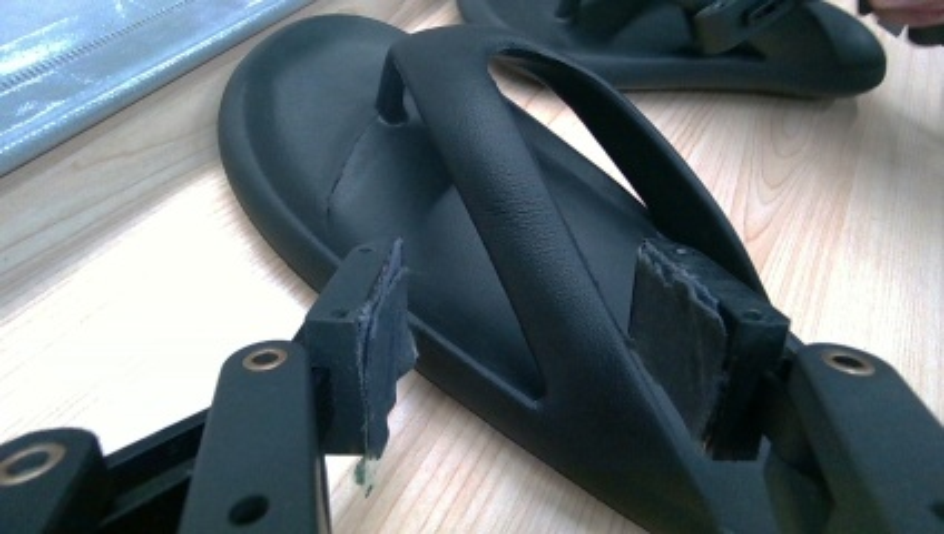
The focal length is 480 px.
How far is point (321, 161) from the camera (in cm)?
17.4
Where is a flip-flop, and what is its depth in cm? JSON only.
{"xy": [379, 145], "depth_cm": 18.2}
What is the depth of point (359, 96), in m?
0.192
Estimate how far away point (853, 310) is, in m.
0.232
